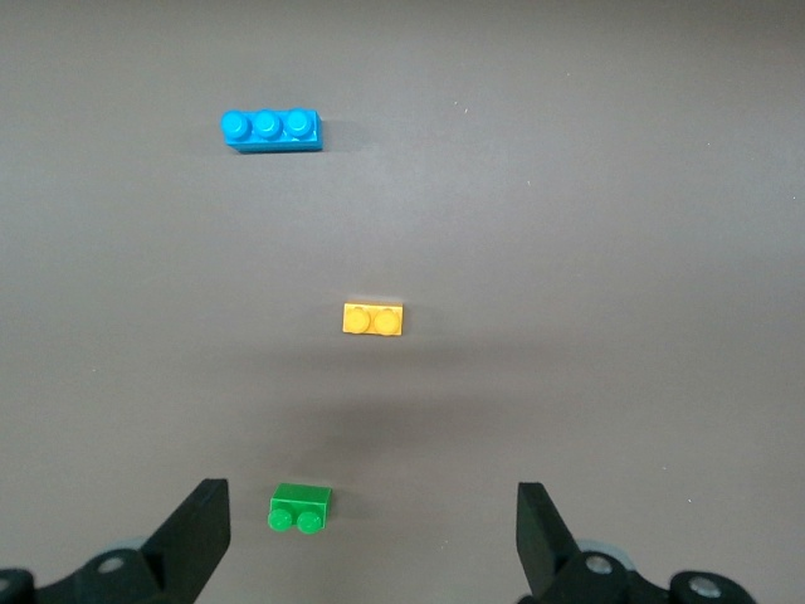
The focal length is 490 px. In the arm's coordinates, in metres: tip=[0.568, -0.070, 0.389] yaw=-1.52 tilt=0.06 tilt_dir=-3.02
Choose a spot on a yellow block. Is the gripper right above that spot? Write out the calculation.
Yellow block: pixel (372, 318)
Going straight down, the gripper lands at: (395, 316)
Gap right in the image ~ -0.024 m
Gap up in the image ~ -0.003 m
Image right, in the arm's axes = (cos(yaw), sin(yaw)) = (cos(-1.52), sin(-1.52)) = (0.051, -0.999)
Image up, in the arm's axes = (-sin(yaw), cos(yaw)) = (0.999, 0.051)
Move = gap right * image right + gap up * image up = -0.024 * (0.051, -0.999) + (-0.003) * (0.999, 0.051) = (-0.004, 0.024) m
Target = tip + move = (0.568, -0.070) + (-0.004, 0.024) = (0.564, -0.046) m
Length of the move = sqrt((-0.004)**2 + 0.024**2) = 0.024 m
Lined up (within 0.02 m)? 0.024 >= 0.02, so no
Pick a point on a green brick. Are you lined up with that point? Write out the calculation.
Green brick: pixel (301, 507)
Going straight down, the gripper lands at: (395, 316)
Gap right in the image ~ -0.112 m
Gap up in the image ~ -0.217 m
Image right, in the arm's axes = (cos(yaw), sin(yaw)) = (cos(-1.52), sin(-1.52)) = (0.051, -0.999)
Image up, in the arm's axes = (-sin(yaw), cos(yaw)) = (0.999, 0.051)
Move = gap right * image right + gap up * image up = -0.112 * (0.051, -0.999) + (-0.217) * (0.999, 0.051) = (-0.222, 0.101) m
Target = tip + move = (0.568, -0.070) + (-0.222, 0.101) = (0.346, 0.031) m
Length of the move = sqrt((-0.222)**2 + 0.101**2) = 0.244 m
Lined up (within 0.02 m)? 0.244 >= 0.02, so no
